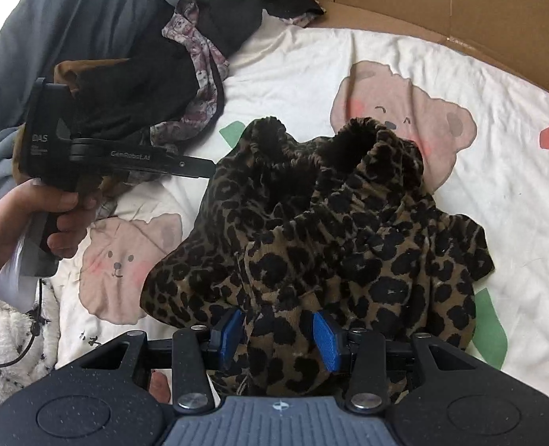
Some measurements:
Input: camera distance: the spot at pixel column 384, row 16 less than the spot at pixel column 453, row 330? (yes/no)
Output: No.
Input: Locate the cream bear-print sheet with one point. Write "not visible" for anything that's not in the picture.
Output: column 502, row 214
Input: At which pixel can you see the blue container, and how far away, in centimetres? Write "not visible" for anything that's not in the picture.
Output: not visible
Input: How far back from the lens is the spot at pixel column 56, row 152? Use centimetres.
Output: 19.3 centimeters.
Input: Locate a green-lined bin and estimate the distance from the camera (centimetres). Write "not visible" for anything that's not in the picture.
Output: not visible
